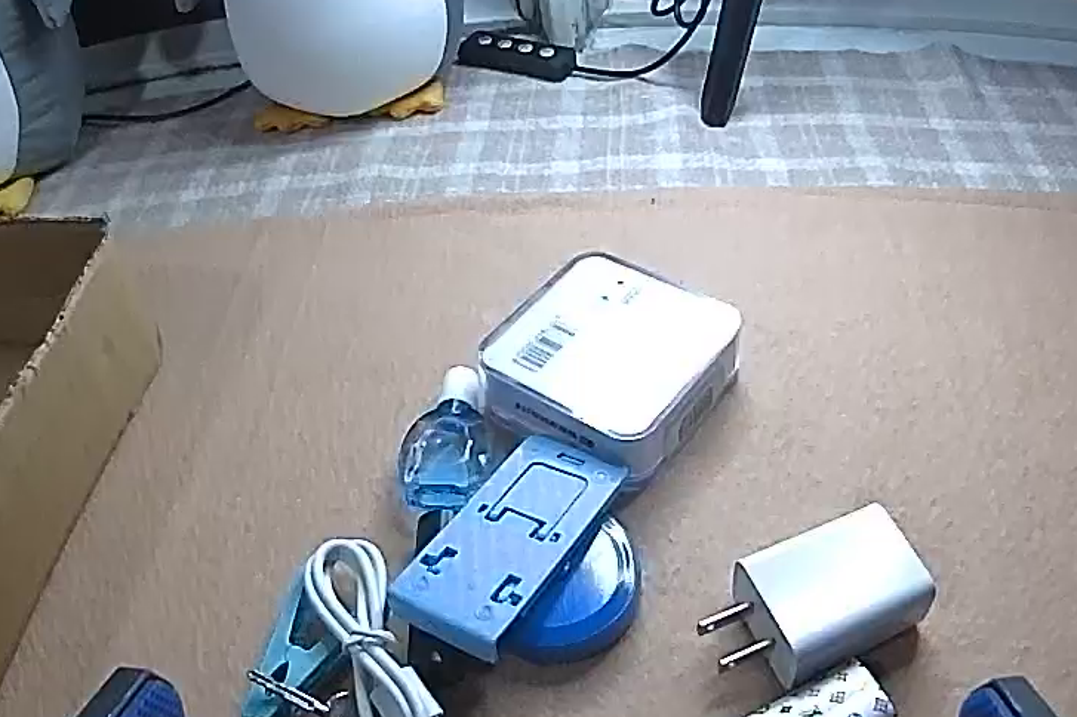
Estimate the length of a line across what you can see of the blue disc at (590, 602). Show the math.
Real span ≈ 4.2 cm
Edge pixels: (538, 662), (635, 552)
Span in pixels = √((635 - 538)² + (662 - 552)²) = 147 px
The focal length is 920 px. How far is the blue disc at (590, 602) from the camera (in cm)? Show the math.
Distance = focal length · real span / span in pixels = 920 · 4.2 / 147 = 26.3 cm
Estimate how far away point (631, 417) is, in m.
0.280
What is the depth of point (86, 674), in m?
0.259
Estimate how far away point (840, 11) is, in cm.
49.5
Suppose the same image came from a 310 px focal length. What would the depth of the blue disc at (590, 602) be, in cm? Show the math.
Distance = focal length · real span / span in pixels = 310 · 4.2 / 147 = 8.9 cm
